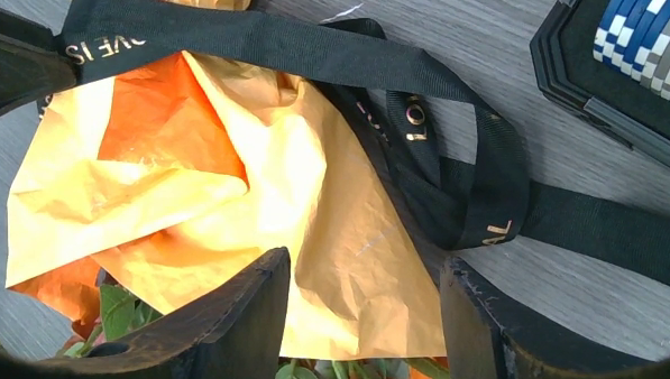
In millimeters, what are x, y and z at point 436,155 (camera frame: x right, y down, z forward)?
(47, -16, 223)

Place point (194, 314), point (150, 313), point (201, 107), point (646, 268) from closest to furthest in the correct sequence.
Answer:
point (194, 314) → point (646, 268) → point (201, 107) → point (150, 313)

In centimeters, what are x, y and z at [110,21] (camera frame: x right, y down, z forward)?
(-10.5, -7.9, 23.9)

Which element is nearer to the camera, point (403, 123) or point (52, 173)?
point (403, 123)

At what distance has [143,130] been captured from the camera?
0.237 metres

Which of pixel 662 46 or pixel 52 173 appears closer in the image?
pixel 662 46

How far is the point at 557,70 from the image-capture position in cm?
15.8

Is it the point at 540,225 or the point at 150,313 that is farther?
the point at 150,313

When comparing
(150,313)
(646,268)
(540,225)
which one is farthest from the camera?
(150,313)

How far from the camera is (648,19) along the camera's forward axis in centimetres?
13.2

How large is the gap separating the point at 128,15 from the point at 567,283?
23.5 centimetres

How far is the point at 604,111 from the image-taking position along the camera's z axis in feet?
0.489

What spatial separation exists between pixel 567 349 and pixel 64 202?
0.824 feet

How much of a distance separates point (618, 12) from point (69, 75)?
9.35 inches

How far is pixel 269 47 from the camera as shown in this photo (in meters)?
0.226

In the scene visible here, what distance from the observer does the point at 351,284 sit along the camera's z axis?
0.192m

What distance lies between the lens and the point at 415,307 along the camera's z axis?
0.643ft

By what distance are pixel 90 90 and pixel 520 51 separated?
8.18 inches

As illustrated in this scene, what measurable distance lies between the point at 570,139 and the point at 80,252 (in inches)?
9.32

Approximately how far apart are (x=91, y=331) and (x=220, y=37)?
0.187 metres

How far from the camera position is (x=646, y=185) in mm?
188

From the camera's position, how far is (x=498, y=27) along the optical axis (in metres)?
0.217

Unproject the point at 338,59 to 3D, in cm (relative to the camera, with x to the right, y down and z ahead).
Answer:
(0.2, -5.8, 22.0)
